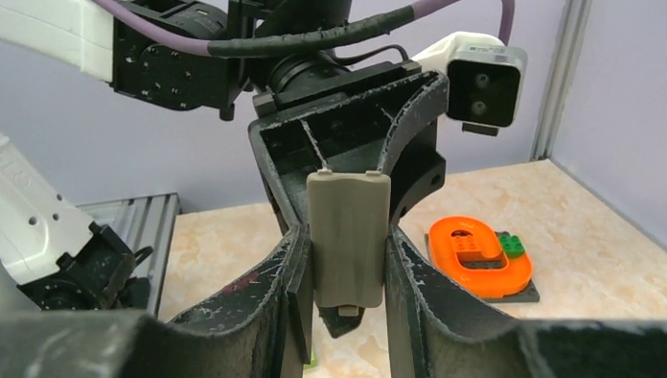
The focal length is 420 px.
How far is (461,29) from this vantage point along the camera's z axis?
0.682m

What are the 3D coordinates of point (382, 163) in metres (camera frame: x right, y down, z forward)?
(0.021, -0.011, 0.174)

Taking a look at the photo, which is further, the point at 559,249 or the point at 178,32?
the point at 559,249

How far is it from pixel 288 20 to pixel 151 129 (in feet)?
1.716

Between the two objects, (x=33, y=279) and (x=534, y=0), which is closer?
(x=33, y=279)

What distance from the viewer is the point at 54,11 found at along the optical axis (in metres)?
0.256

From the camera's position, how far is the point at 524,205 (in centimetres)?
67.8

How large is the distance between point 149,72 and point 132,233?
47.0 centimetres

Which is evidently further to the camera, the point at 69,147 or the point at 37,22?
the point at 69,147

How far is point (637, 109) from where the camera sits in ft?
2.006

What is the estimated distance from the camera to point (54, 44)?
0.878 ft

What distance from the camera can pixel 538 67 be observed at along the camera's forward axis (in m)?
0.751

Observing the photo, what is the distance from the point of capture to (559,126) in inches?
31.34

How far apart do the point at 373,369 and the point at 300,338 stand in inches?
15.50

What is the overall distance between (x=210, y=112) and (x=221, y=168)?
0.348ft

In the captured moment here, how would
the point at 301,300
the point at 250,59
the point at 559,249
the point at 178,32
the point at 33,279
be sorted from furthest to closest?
1. the point at 559,249
2. the point at 33,279
3. the point at 250,59
4. the point at 178,32
5. the point at 301,300

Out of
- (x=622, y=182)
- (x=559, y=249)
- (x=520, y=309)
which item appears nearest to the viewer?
(x=520, y=309)

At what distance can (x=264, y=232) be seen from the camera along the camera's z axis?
25.75 inches

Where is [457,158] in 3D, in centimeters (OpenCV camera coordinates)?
(25.0, -6.1, 81.6)

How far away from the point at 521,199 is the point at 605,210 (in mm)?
133

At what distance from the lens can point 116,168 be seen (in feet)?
2.315

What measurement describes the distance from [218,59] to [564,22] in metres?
0.702

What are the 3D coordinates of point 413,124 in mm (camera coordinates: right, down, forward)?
(38, -31, 196)
